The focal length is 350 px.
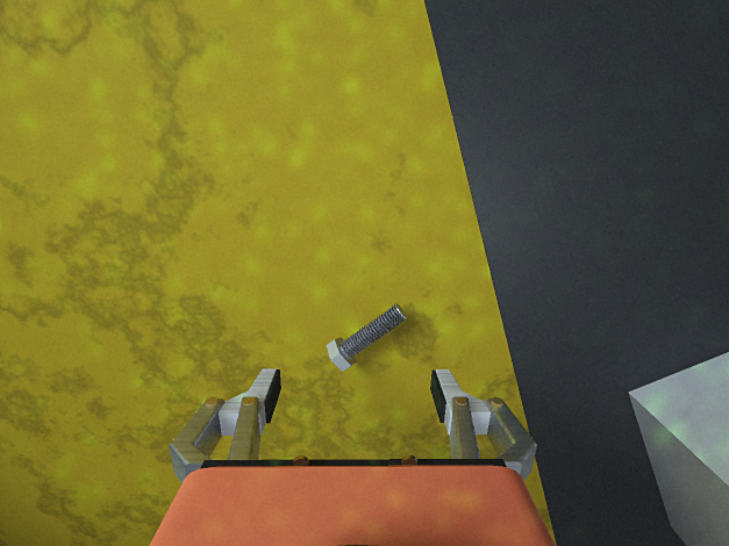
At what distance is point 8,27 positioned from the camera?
0.164 meters

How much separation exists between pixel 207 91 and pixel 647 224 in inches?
9.88

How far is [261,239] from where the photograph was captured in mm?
202

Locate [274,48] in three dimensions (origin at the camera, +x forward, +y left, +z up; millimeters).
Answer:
(169, 43, 108)

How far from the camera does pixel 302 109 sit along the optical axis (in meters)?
0.178

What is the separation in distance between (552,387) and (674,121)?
6.80 inches

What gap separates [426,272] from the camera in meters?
0.211

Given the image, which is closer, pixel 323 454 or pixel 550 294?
pixel 550 294

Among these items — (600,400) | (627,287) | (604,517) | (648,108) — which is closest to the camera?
(648,108)

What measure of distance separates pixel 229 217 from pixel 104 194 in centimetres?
6.7

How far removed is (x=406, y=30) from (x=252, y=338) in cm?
19.1

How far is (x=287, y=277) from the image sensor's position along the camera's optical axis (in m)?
0.211

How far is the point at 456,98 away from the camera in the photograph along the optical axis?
177 millimetres

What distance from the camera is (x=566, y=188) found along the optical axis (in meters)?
0.194

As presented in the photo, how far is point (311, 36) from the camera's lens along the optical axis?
0.548 ft

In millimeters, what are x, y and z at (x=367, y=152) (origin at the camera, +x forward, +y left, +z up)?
(186, -2, 64)

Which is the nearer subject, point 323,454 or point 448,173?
point 448,173
